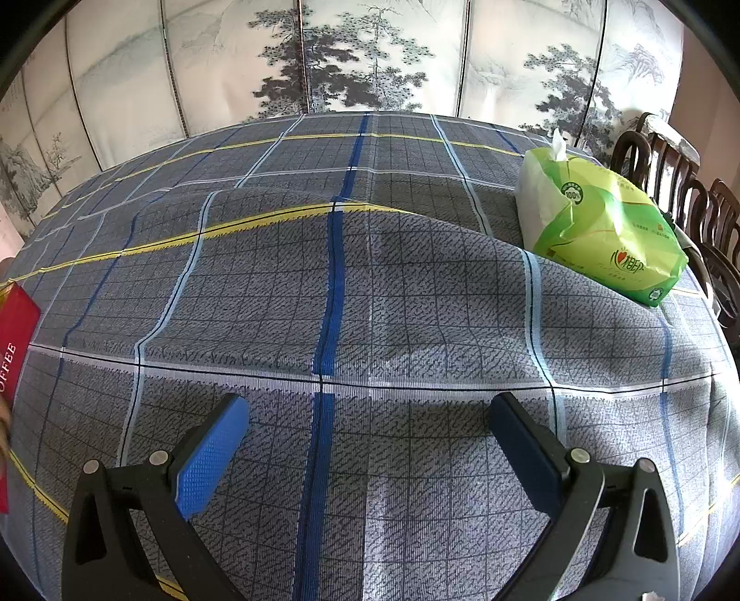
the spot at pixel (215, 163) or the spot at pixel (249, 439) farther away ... The spot at pixel (215, 163)
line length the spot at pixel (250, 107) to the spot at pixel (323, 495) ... 41 inches
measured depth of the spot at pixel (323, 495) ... 4 inches
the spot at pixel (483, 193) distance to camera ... 9 inches
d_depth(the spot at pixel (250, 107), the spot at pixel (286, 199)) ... 21 inches
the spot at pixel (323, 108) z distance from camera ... 28 inches
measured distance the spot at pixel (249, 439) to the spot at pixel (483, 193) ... 10 inches
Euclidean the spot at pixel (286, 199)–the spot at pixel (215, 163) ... 8 inches
